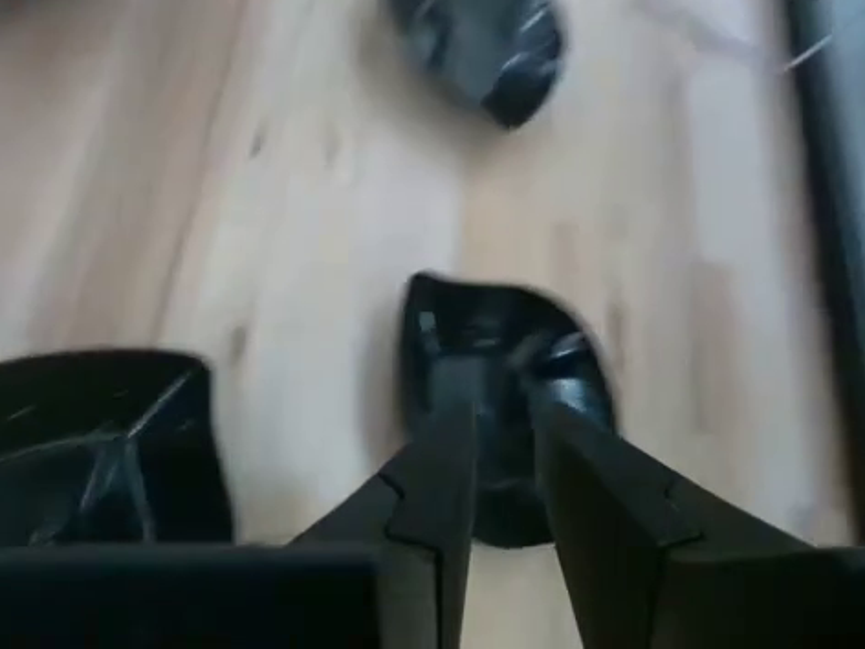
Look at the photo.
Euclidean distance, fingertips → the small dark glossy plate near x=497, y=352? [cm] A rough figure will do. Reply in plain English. approx 10 cm
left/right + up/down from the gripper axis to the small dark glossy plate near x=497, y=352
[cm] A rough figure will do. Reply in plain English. The gripper should go 1 cm right and 3 cm down.
